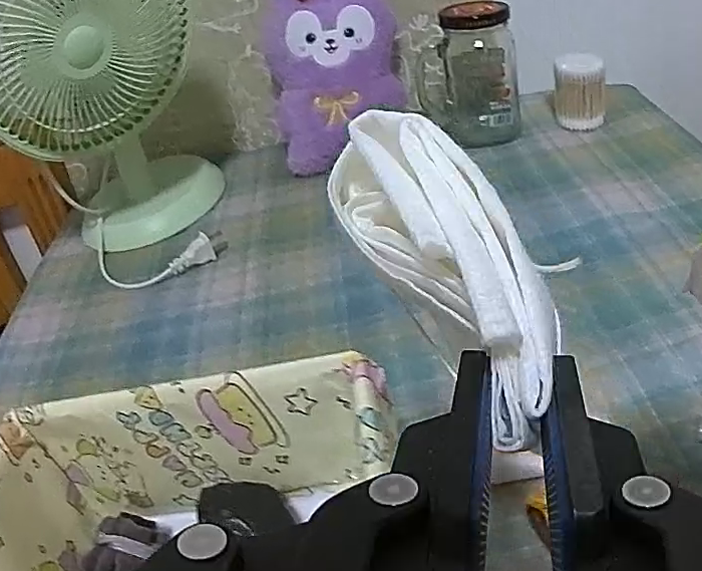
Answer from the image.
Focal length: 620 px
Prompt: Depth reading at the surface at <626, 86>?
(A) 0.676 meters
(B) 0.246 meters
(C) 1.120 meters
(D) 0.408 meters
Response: A

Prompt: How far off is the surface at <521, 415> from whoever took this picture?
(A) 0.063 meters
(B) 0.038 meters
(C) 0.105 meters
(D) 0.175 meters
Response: C

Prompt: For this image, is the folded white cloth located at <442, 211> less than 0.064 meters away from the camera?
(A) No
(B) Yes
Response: A

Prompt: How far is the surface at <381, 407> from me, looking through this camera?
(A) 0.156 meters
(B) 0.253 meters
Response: B

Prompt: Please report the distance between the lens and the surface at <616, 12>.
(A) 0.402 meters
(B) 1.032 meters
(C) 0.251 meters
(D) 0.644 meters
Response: D

